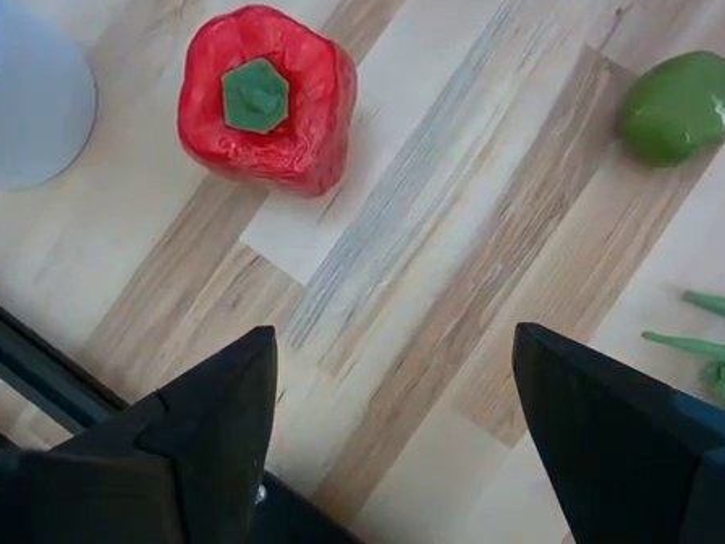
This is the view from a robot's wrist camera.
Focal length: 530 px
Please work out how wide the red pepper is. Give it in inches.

2.6 inches

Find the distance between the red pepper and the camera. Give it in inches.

7.8 inches

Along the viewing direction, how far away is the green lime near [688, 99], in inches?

8.8 inches

